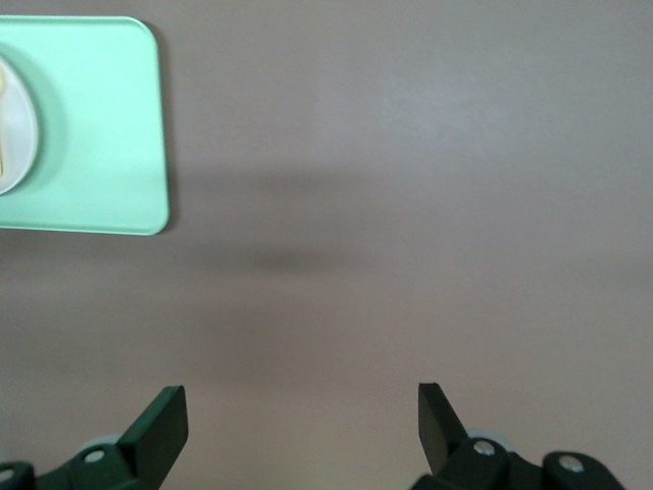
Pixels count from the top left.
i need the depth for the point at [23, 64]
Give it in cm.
49.4cm
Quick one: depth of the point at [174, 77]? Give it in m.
0.483m
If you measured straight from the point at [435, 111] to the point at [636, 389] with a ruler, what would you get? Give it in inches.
18.0in
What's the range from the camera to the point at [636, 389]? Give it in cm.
52.5cm
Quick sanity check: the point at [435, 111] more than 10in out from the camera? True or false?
true
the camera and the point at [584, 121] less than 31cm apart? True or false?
false
